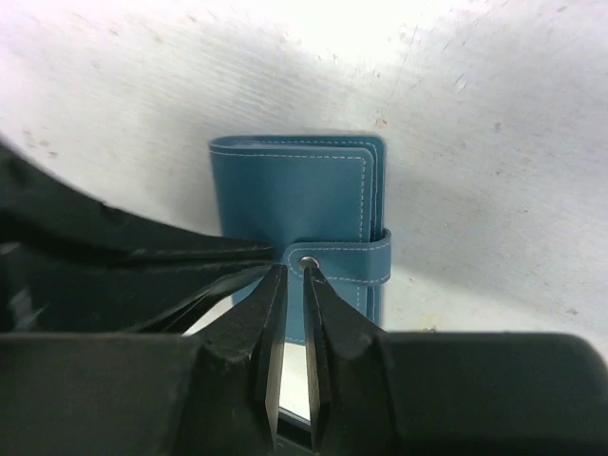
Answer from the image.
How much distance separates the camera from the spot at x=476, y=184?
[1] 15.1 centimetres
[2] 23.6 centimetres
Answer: [1] 15.1 centimetres
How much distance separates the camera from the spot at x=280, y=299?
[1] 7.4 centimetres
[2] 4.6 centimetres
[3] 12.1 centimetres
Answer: [3] 12.1 centimetres
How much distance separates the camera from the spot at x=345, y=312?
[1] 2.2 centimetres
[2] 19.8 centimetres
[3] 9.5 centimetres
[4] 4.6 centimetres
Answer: [3] 9.5 centimetres
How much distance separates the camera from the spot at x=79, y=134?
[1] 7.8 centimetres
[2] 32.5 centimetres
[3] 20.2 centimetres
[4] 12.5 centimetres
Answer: [3] 20.2 centimetres
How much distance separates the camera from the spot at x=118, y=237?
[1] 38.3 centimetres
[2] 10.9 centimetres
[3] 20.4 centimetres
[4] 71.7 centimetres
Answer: [2] 10.9 centimetres
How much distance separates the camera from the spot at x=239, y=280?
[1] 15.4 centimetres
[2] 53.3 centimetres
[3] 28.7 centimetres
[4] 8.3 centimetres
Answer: [1] 15.4 centimetres
